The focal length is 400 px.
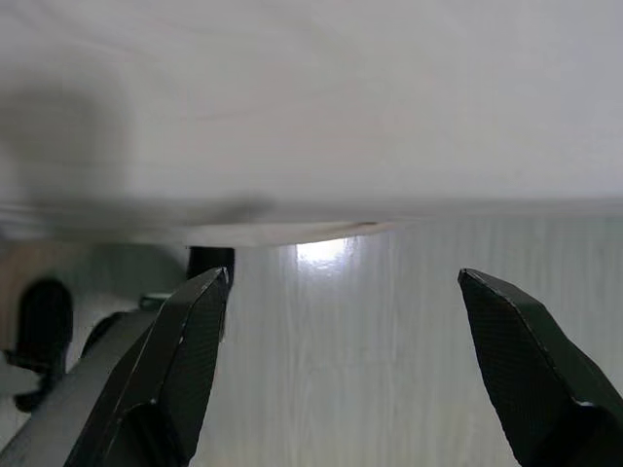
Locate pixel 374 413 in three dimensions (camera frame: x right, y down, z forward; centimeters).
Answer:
(11.0, 32.8, 69.9)

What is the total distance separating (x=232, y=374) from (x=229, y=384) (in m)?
0.018

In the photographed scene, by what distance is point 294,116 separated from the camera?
23.5cm

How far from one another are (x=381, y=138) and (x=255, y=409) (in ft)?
1.811

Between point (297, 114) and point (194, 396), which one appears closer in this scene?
point (194, 396)

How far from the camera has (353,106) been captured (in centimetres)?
24.6

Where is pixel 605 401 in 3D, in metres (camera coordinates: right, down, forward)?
(0.048, 0.028, 0.065)

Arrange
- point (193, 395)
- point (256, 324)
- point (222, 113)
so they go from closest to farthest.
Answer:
point (193, 395) < point (222, 113) < point (256, 324)

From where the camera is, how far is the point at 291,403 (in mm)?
664

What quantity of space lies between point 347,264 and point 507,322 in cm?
59.0

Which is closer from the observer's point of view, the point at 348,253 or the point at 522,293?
the point at 522,293

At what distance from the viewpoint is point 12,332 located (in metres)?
0.564

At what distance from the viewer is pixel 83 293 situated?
0.594m

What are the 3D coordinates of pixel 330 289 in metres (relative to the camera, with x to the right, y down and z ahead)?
(0.031, 0.102, 0.671)

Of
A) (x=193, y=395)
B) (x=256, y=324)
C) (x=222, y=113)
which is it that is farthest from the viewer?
(x=256, y=324)

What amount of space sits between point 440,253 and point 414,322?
0.436ft

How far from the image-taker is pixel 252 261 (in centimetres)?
63.3

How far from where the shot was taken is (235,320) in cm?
63.6

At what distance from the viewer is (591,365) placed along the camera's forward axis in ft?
0.236

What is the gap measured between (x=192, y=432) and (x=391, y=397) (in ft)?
2.295

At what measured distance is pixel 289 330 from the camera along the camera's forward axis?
65.9 centimetres

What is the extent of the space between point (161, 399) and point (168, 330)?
0.049ft
